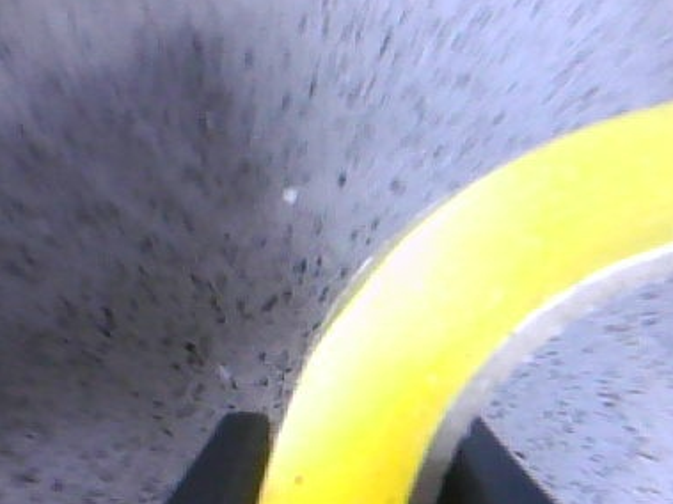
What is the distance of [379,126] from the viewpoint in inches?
8.03

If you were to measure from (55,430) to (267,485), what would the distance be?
120mm

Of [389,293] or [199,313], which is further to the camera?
[199,313]

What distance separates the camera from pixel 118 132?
20.0 cm

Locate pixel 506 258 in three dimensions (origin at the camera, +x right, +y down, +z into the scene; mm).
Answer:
(17, 1, 85)

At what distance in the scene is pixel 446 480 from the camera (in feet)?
0.30

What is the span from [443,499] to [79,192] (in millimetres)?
132

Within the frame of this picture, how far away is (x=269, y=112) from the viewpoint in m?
0.20

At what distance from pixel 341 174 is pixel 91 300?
63 millimetres

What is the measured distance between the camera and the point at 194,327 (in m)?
0.20

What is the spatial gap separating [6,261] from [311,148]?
7.3 centimetres

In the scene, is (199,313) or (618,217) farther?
(199,313)

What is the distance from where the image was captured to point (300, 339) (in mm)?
198

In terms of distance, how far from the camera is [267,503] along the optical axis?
0.287 ft

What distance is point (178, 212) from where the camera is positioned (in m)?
0.20

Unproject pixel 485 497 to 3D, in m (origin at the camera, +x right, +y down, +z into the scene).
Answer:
(0.014, 0.023, 0.083)

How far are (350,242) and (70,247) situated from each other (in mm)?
63

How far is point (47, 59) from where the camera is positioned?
201mm

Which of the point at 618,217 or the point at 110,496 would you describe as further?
the point at 110,496

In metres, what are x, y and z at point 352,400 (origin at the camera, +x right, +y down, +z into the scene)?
(0.002, 0.015, 0.087)

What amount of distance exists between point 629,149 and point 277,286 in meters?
0.12
